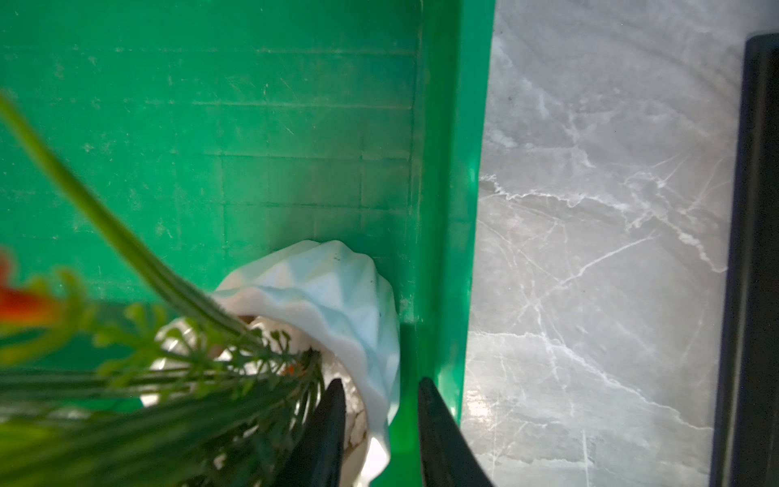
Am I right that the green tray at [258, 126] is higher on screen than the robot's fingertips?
Yes.
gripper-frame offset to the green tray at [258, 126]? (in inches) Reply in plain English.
You'd move 2.9 inches to the left, 2.8 inches up and 4.1 inches forward.
